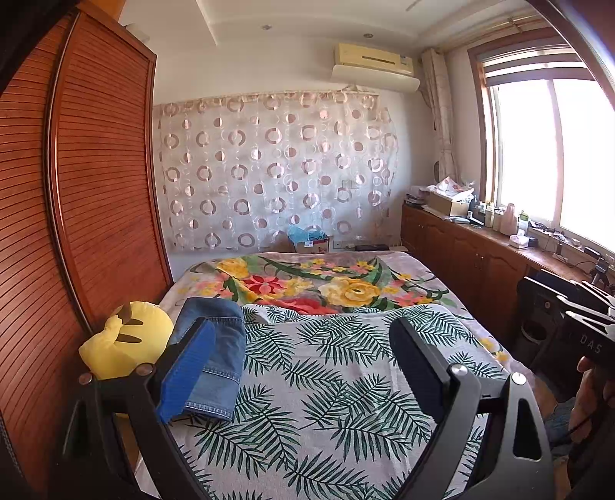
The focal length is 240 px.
The camera sees the spot at pixel 278,280 at a depth of 1.3 meters.
The camera sees the yellow plush at 123,339 at a depth of 0.5 meters.
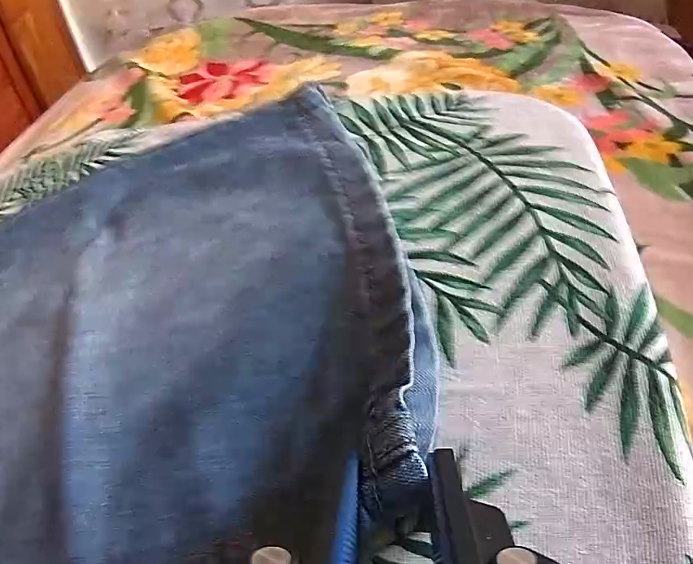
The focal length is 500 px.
The camera sees the spot at pixel 625,97 at a depth of 0.7 meters.
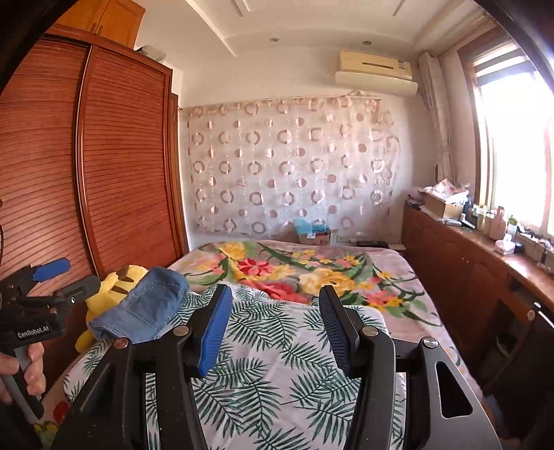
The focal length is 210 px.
The camera sees the spot at pixel 256,228 at a depth of 2.2 meters.
